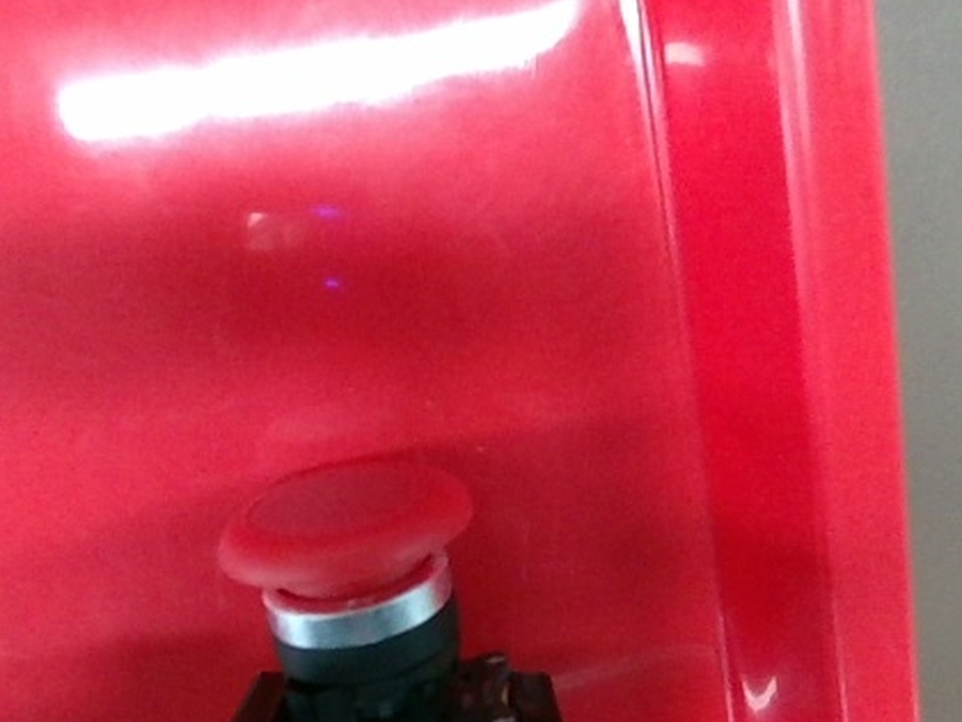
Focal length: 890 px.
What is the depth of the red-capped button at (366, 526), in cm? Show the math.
Actual size ~ 4.1 cm
Edges: (218, 556), (470, 506)
Apparent size = sqrt((470 - 218)**2 + (556 - 506)**2) = 257 px
Distance = focal length * actual size / apparent size = 890 * 4.1 / 257 = 14.2 cm
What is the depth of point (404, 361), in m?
0.156
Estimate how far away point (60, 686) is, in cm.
16.3
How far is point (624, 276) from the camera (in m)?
0.157
